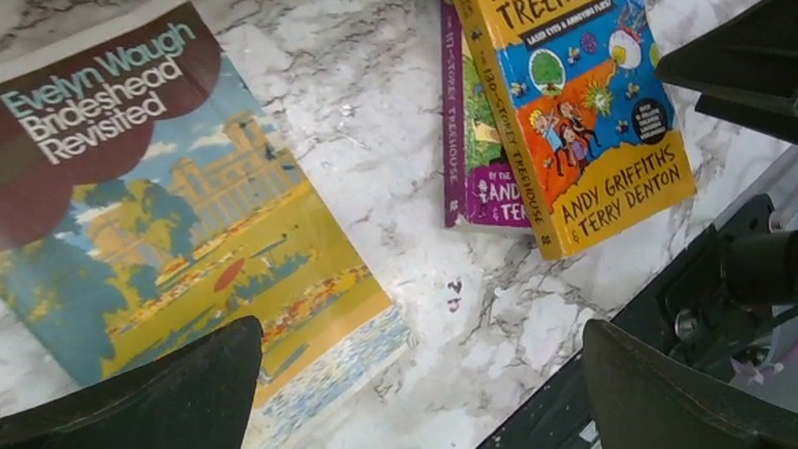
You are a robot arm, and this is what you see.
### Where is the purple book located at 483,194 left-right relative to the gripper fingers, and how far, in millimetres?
29 mm to the right

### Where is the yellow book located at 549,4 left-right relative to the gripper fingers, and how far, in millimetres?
71 mm to the right

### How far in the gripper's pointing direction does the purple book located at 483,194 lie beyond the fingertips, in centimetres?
15.6 cm

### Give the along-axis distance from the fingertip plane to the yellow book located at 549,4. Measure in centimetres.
25.2 cm

